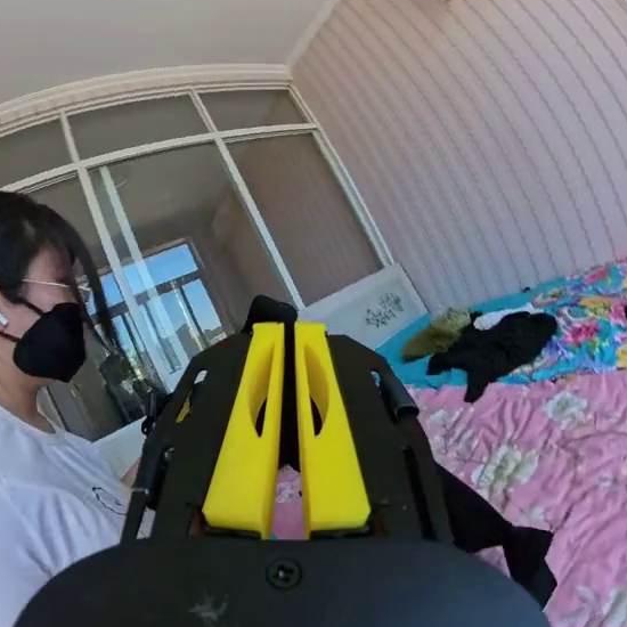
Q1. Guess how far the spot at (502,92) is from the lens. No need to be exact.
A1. 1.3 m

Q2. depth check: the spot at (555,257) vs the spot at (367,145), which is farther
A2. the spot at (367,145)

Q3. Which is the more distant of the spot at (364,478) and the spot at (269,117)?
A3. the spot at (269,117)

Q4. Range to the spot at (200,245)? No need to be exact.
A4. 1.7 m

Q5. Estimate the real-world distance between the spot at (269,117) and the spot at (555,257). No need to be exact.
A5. 2.1 m

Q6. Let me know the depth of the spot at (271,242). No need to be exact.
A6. 1.9 m

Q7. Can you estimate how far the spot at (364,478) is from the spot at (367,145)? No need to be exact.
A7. 2.4 m

